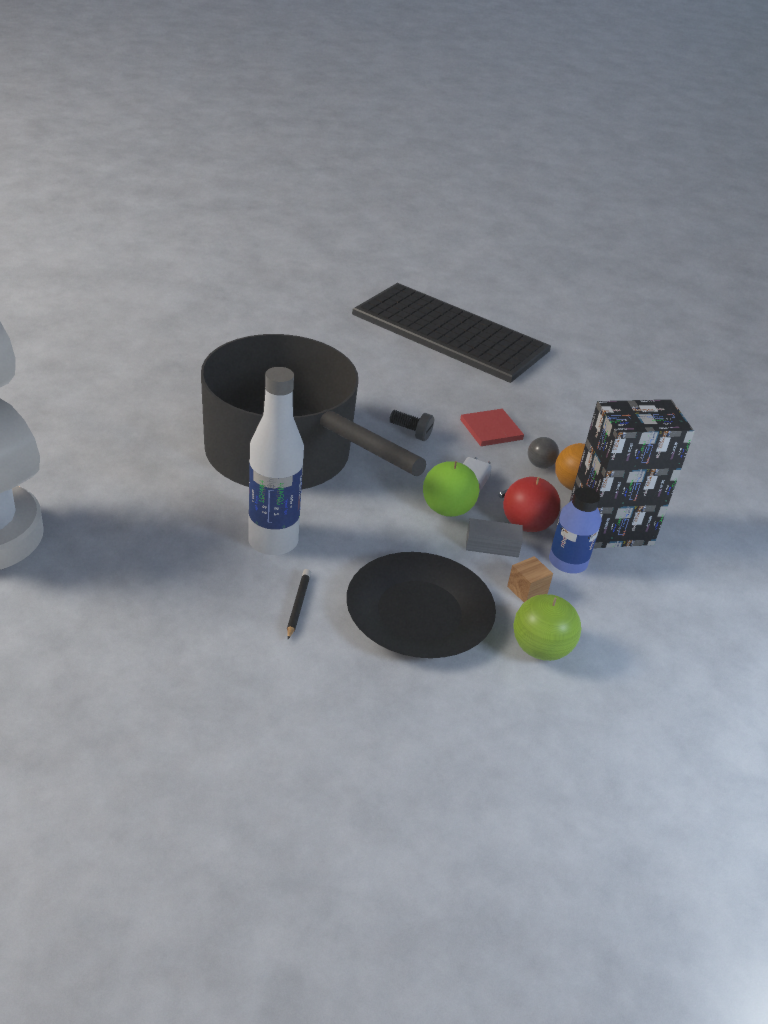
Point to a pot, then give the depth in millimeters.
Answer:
(311, 395), 1414 millimeters

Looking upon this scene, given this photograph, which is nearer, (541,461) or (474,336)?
(541,461)

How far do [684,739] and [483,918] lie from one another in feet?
1.003

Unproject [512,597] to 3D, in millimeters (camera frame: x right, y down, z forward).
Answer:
(150, 100, 1181)

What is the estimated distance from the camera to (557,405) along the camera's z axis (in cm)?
151.3

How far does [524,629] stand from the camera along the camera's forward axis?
107.8 centimetres

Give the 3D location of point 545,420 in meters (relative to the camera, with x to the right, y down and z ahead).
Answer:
(0.236, -0.133, 1.478)

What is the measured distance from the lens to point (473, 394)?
1.514 meters

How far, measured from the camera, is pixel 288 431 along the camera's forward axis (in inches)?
43.41

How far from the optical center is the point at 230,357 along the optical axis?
135.1cm

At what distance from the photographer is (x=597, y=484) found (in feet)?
3.964

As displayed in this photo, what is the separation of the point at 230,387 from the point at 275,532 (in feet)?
0.963

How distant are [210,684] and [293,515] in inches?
9.09

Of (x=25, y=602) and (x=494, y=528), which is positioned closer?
(x=25, y=602)

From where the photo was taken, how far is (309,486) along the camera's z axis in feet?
4.264

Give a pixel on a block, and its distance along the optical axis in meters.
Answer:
[529, 579], 1.157 meters

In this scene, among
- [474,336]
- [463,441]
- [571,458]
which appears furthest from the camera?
[474,336]

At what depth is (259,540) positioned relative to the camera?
1.186 metres

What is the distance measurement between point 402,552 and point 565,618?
0.726 feet
